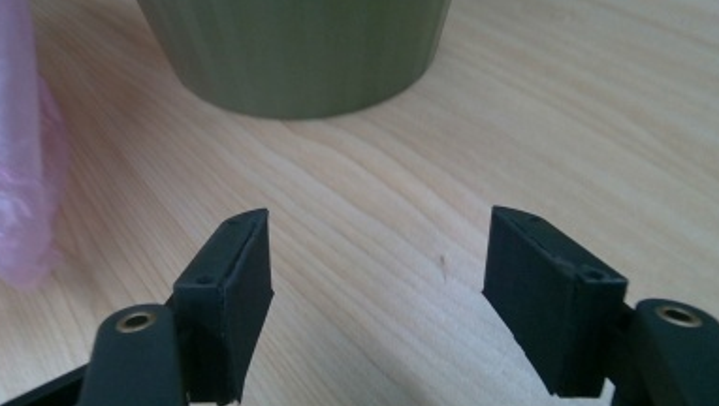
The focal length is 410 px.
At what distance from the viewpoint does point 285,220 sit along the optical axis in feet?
0.559

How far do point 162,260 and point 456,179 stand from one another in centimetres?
12.8

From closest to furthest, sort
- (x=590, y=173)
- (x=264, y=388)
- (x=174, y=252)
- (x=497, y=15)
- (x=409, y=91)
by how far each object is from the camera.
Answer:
(x=264, y=388)
(x=174, y=252)
(x=590, y=173)
(x=409, y=91)
(x=497, y=15)

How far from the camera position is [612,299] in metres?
0.068

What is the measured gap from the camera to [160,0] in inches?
6.59

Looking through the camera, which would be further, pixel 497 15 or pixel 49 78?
pixel 497 15

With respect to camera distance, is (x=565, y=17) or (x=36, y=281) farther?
(x=565, y=17)

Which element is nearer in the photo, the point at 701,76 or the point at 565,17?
the point at 701,76

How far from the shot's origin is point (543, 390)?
0.439 ft

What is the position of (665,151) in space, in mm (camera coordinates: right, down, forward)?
(145, -25, 199)

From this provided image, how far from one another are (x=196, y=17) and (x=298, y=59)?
0.044 meters

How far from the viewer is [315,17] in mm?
161

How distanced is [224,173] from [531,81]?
0.560 ft

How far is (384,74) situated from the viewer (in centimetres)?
20.0

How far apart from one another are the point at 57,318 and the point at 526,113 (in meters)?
0.224

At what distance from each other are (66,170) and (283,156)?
0.101 m

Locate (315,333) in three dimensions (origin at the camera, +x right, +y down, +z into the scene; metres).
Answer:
(-0.016, 0.046, 0.143)

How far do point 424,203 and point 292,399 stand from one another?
0.304 ft

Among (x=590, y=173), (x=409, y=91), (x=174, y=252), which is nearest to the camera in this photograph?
(x=174, y=252)

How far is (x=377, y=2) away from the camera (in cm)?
16.5

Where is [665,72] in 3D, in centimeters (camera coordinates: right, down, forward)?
(17.2, -7.4, 23.6)

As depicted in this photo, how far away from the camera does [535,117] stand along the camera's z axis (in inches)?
8.32

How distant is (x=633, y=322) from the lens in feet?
0.215
